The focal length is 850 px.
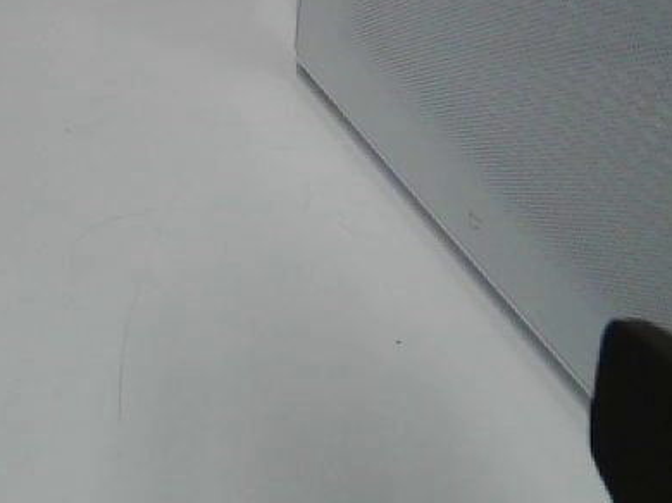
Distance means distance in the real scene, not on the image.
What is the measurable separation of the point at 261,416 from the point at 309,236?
0.359 ft

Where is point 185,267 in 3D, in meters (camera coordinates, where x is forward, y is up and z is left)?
(0.440, -0.009, 0.079)

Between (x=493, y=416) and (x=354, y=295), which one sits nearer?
(x=493, y=416)

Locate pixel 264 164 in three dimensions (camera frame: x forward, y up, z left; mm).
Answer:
(492, 51, 42)

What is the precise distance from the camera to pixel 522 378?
42.2 cm

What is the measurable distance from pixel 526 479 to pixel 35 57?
38.2cm

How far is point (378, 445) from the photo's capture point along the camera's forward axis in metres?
0.391

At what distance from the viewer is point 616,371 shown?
12.0 centimetres

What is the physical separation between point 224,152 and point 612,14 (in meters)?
0.244

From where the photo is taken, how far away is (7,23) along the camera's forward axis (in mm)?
547

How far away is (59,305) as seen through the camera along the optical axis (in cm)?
41.7

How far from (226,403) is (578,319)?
16.5cm

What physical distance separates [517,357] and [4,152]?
0.304 m

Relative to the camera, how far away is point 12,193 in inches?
18.02

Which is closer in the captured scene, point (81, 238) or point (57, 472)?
point (57, 472)

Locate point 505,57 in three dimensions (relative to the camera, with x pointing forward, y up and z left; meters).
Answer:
(0.372, 0.084, -0.073)

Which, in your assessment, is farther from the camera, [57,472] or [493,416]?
[493,416]

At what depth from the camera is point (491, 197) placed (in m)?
0.418

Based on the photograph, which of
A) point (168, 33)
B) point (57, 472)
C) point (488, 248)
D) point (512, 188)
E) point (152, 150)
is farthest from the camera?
point (168, 33)

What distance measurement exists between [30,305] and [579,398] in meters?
0.270

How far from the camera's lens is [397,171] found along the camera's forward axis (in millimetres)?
483

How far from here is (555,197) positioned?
1.247 ft

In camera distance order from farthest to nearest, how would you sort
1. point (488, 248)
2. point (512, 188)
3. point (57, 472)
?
1. point (488, 248)
2. point (512, 188)
3. point (57, 472)
